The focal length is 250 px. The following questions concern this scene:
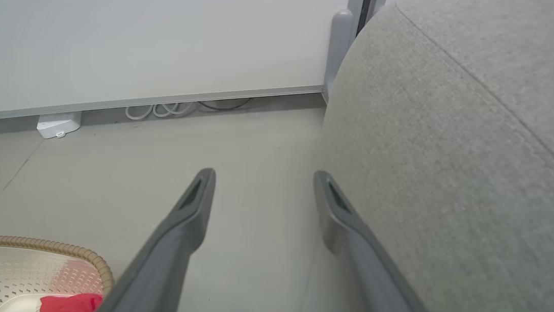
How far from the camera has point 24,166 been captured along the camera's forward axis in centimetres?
53.4

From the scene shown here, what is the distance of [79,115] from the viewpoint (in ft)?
2.107

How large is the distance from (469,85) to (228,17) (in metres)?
0.449

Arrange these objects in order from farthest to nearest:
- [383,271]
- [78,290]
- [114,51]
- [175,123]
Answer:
[175,123] > [114,51] > [78,290] > [383,271]

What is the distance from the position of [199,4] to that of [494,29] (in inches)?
17.76

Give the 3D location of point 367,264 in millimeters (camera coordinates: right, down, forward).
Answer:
(24, 29, 67)

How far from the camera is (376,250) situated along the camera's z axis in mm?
70

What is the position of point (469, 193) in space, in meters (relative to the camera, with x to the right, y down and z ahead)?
(0.089, 0.017, 0.116)

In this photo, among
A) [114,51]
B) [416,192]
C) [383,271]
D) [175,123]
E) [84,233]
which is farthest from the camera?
[175,123]

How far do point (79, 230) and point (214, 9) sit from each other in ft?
1.564

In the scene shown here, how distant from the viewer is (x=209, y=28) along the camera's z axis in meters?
0.482

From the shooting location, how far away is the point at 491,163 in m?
0.113

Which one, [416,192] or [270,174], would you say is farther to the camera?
[270,174]

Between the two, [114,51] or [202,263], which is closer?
[202,263]

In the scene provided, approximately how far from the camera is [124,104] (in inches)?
22.86

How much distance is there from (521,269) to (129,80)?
25.59 inches

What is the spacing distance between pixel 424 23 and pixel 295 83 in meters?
0.417

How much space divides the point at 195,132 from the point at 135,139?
148 millimetres

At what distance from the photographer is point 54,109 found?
565 millimetres

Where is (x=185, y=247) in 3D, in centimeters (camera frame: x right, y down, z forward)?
(-2.9, 2.8, 7.5)

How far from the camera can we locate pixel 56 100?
1.804ft

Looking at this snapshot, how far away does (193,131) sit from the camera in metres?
0.615

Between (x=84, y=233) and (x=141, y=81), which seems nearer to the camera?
(x=84, y=233)
